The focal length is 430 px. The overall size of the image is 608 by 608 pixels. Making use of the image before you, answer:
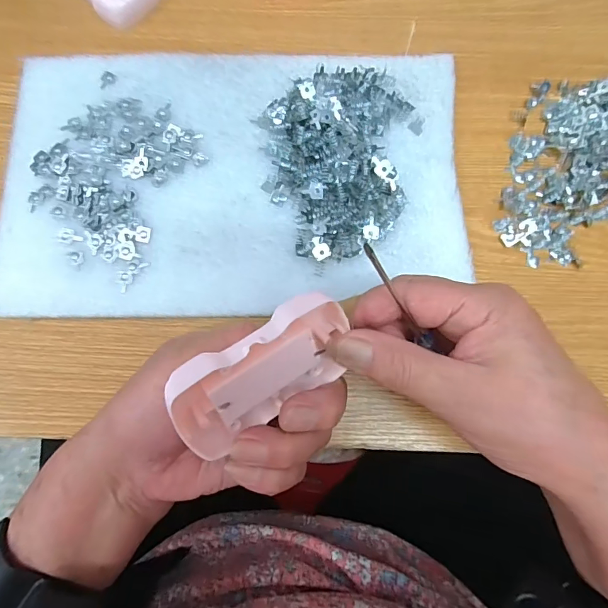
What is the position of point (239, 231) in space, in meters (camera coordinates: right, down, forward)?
(-0.043, -0.048, 0.281)

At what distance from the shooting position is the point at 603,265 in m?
0.301

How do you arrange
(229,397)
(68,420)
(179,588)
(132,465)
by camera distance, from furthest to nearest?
1. (179,588)
2. (68,420)
3. (132,465)
4. (229,397)

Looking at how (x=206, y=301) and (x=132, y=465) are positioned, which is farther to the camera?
(x=206, y=301)

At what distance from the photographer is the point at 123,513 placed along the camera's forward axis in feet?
0.745

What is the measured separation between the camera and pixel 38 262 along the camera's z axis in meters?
0.271

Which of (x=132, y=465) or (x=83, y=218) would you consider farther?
(x=83, y=218)

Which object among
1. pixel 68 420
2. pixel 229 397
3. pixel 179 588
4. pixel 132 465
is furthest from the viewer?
pixel 179 588

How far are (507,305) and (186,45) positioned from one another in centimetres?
28.6

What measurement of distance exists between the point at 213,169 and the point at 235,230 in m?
0.046

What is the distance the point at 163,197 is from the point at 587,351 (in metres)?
0.295

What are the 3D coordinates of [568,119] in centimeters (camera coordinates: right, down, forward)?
(18.7, -13.2, 31.2)

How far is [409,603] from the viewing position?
300 mm

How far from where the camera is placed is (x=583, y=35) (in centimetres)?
33.5

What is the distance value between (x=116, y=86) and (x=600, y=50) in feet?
1.188

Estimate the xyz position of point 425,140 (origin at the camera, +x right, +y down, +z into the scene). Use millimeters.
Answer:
(83, -113, 298)

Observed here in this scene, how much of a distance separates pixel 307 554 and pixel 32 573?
17.5cm

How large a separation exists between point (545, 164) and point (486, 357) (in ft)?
0.632

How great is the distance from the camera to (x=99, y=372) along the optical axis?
26.9 centimetres

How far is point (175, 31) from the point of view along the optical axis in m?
0.311

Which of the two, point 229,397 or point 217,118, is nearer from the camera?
point 229,397

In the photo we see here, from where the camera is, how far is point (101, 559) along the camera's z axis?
0.747ft

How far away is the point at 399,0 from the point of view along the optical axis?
33.2 centimetres
